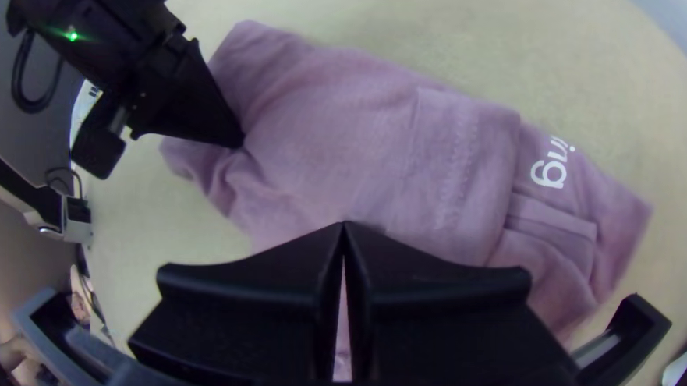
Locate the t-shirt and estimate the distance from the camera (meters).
column 345, row 129, 0.124 m
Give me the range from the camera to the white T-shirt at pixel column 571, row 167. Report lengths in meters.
Not visible
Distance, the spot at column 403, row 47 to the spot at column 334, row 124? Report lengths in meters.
Around 0.080 m
